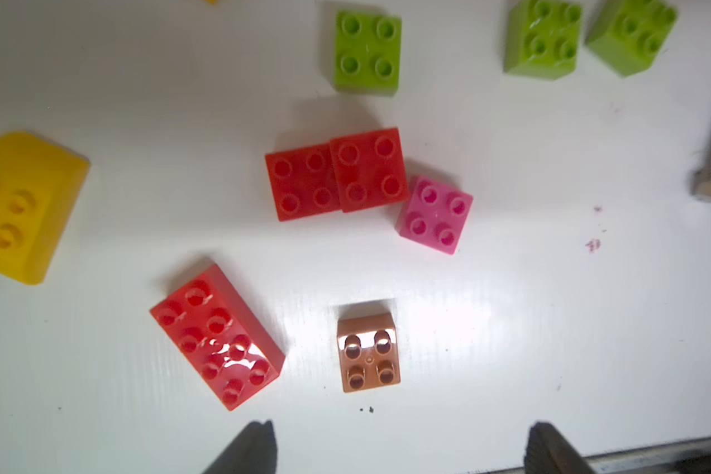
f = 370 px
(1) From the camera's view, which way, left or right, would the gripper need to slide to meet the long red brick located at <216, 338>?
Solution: left
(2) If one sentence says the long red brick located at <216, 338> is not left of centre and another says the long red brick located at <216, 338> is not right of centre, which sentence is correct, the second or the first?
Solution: the second
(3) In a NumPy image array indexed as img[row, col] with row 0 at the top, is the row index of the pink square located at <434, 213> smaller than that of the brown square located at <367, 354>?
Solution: yes
